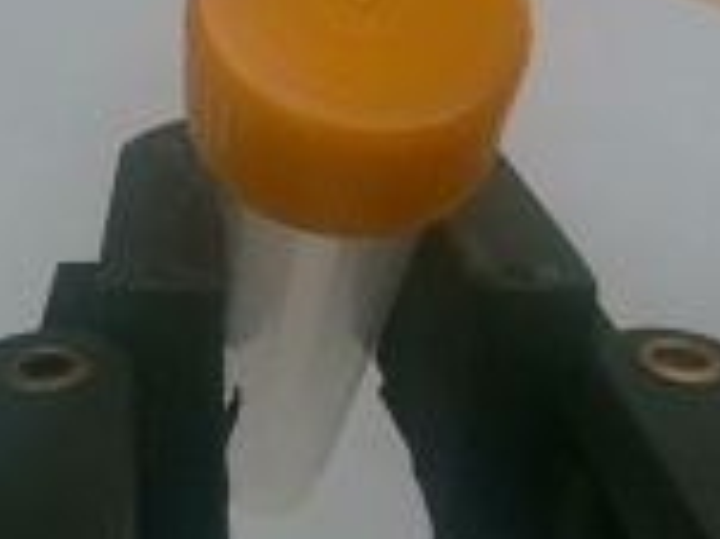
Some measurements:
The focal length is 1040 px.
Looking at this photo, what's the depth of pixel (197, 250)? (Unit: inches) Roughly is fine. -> 3 in
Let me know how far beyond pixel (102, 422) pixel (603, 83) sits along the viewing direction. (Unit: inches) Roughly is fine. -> 11 in
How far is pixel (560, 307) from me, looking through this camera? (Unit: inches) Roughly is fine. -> 3 in
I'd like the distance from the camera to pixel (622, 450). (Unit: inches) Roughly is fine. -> 3 in
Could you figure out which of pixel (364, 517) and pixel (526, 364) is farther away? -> pixel (364, 517)
